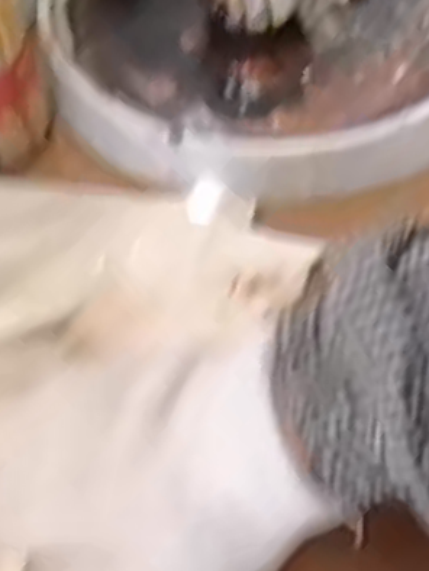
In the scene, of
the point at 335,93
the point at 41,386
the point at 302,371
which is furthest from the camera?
the point at 335,93

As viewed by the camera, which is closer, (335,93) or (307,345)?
(307,345)

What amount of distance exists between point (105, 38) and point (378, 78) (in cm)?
16.9

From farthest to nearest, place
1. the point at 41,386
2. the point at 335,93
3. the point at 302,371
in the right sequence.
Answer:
the point at 335,93
the point at 41,386
the point at 302,371

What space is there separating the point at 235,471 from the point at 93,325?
0.124 m

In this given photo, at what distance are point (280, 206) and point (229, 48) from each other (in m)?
0.120

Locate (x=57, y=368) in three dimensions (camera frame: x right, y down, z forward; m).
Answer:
(-0.060, 0.032, 0.405)

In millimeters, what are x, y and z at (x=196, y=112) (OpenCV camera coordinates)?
(-10, -99, 599)

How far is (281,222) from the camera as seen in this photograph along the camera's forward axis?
577 mm

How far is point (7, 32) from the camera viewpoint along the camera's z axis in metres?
0.562

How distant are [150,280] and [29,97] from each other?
0.662 ft

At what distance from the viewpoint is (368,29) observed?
0.626m

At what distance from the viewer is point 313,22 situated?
63.8 cm

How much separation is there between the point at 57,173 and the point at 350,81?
0.179 metres

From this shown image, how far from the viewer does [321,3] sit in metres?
0.642

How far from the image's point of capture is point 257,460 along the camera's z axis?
32.1 cm

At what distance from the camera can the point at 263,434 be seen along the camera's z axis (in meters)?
0.322

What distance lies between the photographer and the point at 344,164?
21.74 inches

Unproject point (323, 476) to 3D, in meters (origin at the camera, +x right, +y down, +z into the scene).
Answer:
(0.034, 0.059, 0.318)

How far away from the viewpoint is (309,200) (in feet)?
1.858

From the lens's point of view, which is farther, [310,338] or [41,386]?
[41,386]

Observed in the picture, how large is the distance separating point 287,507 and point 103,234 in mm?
251
